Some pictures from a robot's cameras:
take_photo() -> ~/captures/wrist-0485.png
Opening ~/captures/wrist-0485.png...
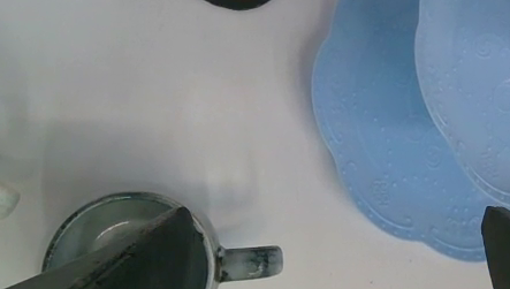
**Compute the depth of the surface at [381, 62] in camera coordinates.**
I'd say 38.5 cm.

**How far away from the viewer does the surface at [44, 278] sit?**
Somewhere near 9.8 cm.

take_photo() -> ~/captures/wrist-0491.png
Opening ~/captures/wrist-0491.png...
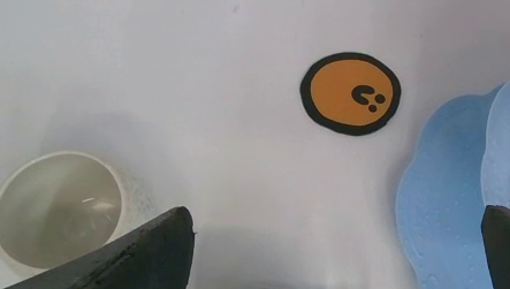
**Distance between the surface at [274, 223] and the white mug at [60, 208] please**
Looks like 15.6 cm.

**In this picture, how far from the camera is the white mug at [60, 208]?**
38.2 cm, roughly.

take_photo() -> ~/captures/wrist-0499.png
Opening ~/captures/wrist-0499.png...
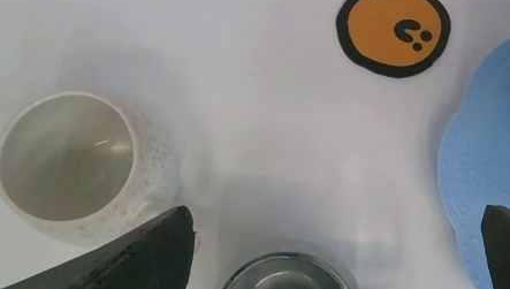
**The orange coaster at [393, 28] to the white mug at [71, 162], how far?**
Best guess: 25.4 cm.

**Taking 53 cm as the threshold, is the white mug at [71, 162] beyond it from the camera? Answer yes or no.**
no

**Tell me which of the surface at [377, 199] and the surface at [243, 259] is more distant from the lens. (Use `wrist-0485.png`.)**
That would be the surface at [377, 199].

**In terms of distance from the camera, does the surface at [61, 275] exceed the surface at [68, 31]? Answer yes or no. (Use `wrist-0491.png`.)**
no

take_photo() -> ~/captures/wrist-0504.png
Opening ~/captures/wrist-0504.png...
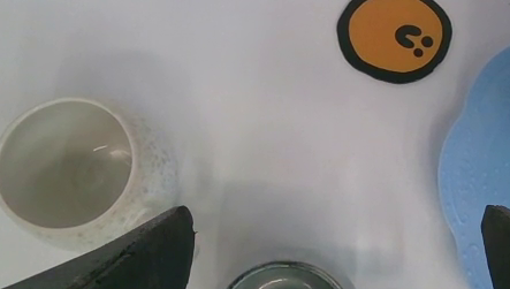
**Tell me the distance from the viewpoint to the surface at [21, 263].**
Somewhere near 36.8 cm.

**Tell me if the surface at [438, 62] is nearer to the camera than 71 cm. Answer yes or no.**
yes

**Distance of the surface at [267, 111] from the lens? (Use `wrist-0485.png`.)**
It's about 37.1 cm away.

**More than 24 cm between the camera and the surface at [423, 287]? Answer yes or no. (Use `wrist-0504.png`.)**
yes

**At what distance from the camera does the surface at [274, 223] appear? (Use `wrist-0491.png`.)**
It's 39.9 cm away.

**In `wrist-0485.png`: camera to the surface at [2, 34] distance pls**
Estimated at 34.4 cm.

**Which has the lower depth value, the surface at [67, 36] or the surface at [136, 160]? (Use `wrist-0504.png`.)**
the surface at [136, 160]

